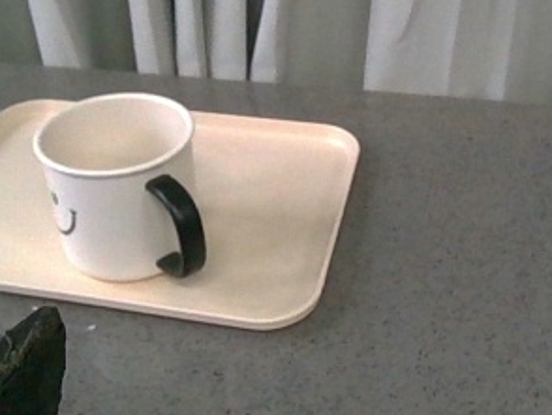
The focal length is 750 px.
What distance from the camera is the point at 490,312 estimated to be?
44.6 centimetres

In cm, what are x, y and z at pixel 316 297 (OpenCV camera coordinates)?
(2.4, 5.3, 44.7)

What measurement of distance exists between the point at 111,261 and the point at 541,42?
0.412m

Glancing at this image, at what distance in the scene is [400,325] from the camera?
0.440 metres

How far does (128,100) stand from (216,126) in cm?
14.9

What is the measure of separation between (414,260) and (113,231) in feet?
0.629

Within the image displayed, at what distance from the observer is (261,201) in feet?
1.798

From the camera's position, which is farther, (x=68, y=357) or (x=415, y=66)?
(x=415, y=66)

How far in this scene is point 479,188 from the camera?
55.7cm

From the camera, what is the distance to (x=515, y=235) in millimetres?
507

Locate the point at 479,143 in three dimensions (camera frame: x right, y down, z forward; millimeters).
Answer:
(169, -53, 611)

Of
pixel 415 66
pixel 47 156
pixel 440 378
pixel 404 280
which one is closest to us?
pixel 440 378

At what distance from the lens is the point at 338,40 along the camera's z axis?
2.242 ft

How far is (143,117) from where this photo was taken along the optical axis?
495 mm

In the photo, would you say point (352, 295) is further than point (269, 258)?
No

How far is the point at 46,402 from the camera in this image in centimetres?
9.4

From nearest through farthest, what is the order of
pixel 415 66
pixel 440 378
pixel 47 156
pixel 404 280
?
pixel 440 378
pixel 47 156
pixel 404 280
pixel 415 66

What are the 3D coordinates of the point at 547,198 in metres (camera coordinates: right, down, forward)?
(0.200, -0.007, 0.543)

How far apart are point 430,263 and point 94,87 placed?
0.391 m

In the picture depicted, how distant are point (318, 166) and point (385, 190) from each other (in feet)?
0.193

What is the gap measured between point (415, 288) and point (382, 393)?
0.290 feet

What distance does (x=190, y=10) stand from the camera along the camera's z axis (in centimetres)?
66.6

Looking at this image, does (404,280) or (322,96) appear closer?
(404,280)
